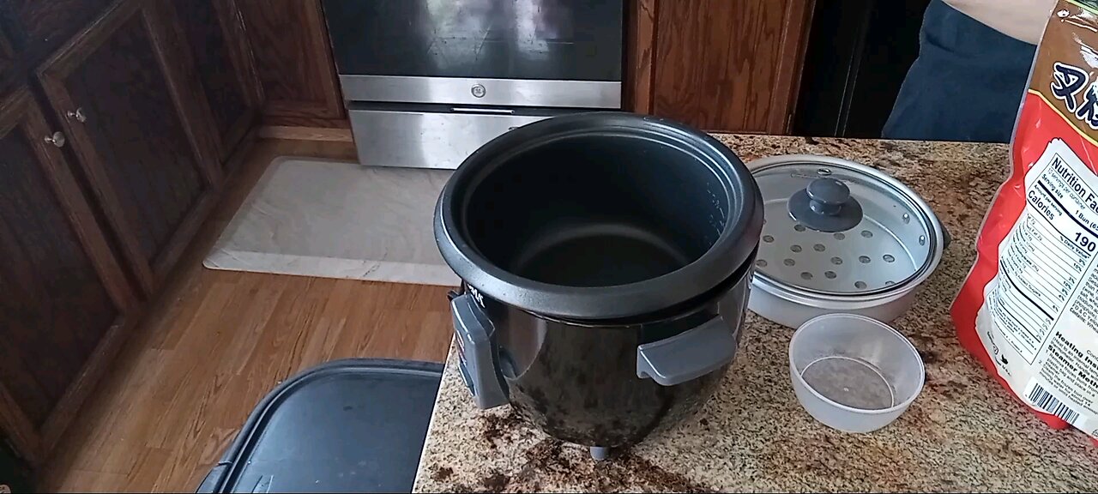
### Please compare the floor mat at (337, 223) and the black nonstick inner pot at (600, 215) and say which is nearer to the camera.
The black nonstick inner pot.

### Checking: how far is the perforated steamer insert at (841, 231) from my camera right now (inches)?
38.7 in.

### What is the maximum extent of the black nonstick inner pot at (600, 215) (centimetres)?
26.1 cm.

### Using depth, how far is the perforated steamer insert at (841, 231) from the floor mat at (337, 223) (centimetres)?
153.4 cm.

